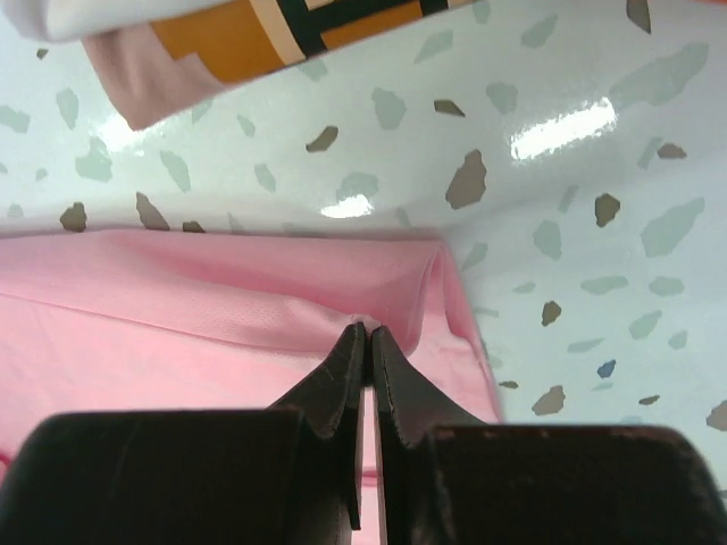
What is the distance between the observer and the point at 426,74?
141 mm

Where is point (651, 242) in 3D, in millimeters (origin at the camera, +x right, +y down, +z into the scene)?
(101, -13, 160)

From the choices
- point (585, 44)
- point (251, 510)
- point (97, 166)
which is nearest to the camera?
point (251, 510)

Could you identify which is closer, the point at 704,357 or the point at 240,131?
the point at 240,131

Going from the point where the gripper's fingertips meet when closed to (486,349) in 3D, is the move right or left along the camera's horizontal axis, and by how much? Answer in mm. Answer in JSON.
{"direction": "right", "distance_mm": 53}

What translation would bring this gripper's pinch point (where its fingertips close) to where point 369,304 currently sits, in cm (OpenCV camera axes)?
(0.0, -0.8, 2.4)

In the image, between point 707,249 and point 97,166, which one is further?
point 97,166

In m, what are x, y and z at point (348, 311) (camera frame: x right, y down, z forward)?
(-0.010, 0.013, 0.177)

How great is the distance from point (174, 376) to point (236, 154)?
0.440ft

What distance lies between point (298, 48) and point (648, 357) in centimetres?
18.1

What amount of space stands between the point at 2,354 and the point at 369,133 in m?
0.260

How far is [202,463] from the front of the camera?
0.103 feet

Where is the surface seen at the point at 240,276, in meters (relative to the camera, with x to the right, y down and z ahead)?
(-0.055, -0.001, 0.187)

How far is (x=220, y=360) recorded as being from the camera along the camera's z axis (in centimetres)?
21.8

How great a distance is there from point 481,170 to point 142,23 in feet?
0.360

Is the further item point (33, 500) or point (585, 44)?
point (585, 44)

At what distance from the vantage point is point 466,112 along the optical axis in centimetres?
14.6

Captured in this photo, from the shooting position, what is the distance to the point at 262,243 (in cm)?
18.5

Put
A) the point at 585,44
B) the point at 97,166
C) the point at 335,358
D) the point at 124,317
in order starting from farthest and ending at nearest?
the point at 124,317 > the point at 97,166 > the point at 585,44 > the point at 335,358

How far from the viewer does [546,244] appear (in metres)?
0.167

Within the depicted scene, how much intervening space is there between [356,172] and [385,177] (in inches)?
0.44

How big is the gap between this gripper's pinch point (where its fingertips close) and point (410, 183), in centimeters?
5.7

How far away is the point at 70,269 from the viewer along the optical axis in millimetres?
201

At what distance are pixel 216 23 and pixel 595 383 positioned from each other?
20.1 centimetres

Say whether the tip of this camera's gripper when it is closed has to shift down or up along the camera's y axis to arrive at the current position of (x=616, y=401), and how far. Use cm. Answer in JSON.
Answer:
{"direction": "down", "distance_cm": 3.9}

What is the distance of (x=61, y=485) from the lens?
3.0 centimetres

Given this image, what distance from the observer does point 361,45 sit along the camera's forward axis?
0.140 meters
